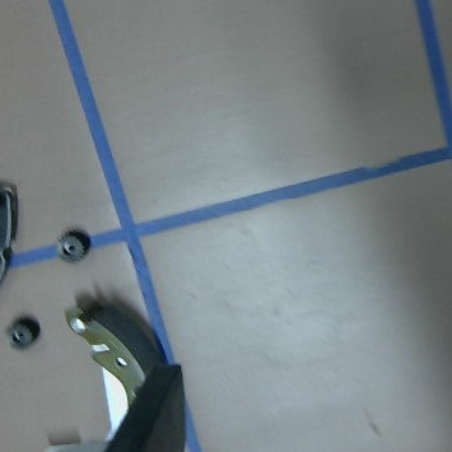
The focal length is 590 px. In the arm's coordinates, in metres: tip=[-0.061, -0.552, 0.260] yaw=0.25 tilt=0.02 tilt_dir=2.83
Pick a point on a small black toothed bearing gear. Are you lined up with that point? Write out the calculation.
Small black toothed bearing gear: pixel (74, 243)
Spot straight below the gripper: (342, 206)
Error right in the image ≈ -0.191 m
Error up in the image ≈ -0.024 m
Image right, in the arm's axes = (cos(yaw), sin(yaw)) = (cos(0.25), sin(0.25)) = (0.969, 0.247)
Image up, in the arm's axes = (-sin(yaw), cos(yaw)) = (-0.247, 0.969)
Move = error right × image right + error up × image up = -0.191 × (0.969, 0.247) + (-0.024) × (-0.247, 0.969) = (-0.179, -0.070) m
Goal = tip + move = (-0.061, -0.552) + (-0.179, -0.070) = (-0.240, -0.622) m
Distance to move = √((-0.179)² + (-0.070)²) = 0.192 m
Lined up (within 0.02 m)? 0.192 ≥ 0.02, so no
